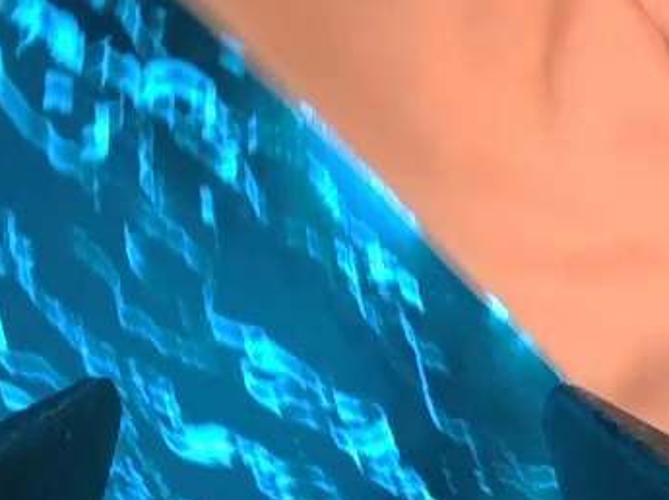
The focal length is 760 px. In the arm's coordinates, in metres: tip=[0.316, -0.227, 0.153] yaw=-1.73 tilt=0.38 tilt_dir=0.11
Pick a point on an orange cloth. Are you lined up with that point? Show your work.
Orange cloth: pixel (644, 62)
Going straight down, the gripper lands at: (376, 165)
Error right in the image ~ 0.087 m
Error up in the image ~ 0.040 m
Image right, in the arm's axes = (cos(yaw), sin(yaw)) = (cos(-1.73), sin(-1.73)) = (-0.159, -0.987)
Image up, in the arm's axes = (-sin(yaw), cos(yaw)) = (0.987, -0.159)
Move = error right * image right + error up * image up = 0.087 * (-0.159, -0.987) + 0.040 * (0.987, -0.159) = (0.026, -0.092) m
Target = tip + move = (0.316, -0.227) + (0.026, -0.092) = (0.342, -0.319) m
Length of the move = sqrt(0.026**2 + (-0.092)**2) = 0.096 m
Lined up (within 0.02 m)? 0.096 >= 0.02, so no
